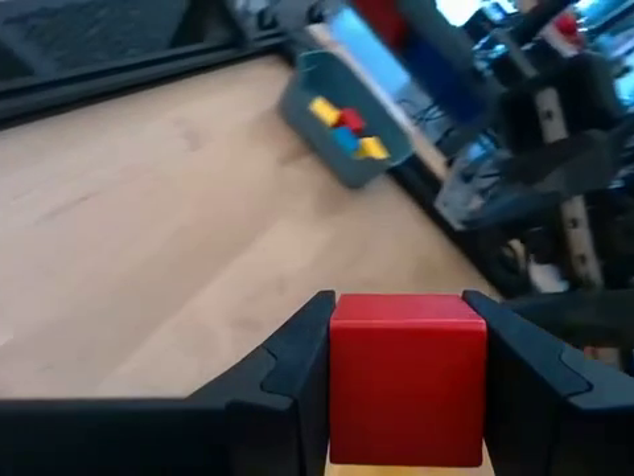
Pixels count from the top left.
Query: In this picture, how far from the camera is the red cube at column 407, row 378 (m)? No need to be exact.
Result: 0.08 metres.
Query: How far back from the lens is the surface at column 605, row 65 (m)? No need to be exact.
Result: The camera is 0.20 metres from the surface at column 605, row 65.
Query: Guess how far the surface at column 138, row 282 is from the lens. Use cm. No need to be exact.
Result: I'd say 29 centimetres.
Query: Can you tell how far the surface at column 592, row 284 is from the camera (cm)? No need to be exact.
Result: 21 centimetres from the camera.
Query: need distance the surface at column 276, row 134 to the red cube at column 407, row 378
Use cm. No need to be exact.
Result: Estimated: 41 centimetres.
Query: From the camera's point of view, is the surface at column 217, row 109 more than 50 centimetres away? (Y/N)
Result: N
